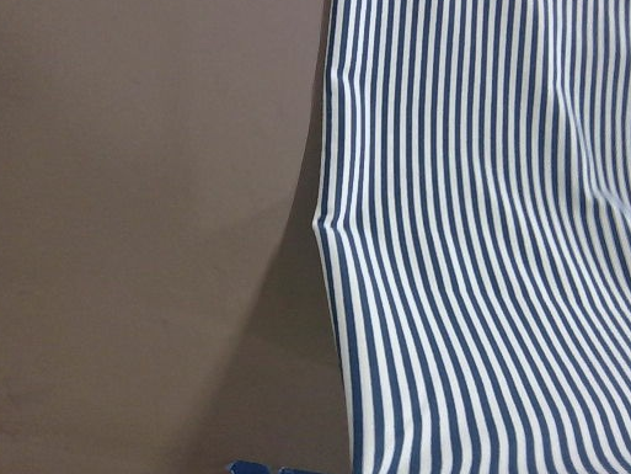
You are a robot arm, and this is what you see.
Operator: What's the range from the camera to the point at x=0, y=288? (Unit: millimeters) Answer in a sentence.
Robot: Relative to the camera, the point at x=0, y=288 sits at a depth of 257 millimeters.
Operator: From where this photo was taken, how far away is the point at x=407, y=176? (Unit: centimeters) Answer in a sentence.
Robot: From where the picture was taken, the point at x=407, y=176 is about 28.6 centimeters away.
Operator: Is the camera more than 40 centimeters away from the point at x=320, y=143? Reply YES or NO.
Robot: NO
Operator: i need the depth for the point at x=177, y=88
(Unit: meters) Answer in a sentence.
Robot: In this image, the depth of the point at x=177, y=88 is roughly 0.266 meters.
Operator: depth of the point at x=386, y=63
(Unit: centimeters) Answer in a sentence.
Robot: The depth of the point at x=386, y=63 is 28.2 centimeters.
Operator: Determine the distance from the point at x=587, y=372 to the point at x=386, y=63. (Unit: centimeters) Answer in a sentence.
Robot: A straight line from the point at x=587, y=372 to the point at x=386, y=63 would be 18.1 centimeters long.
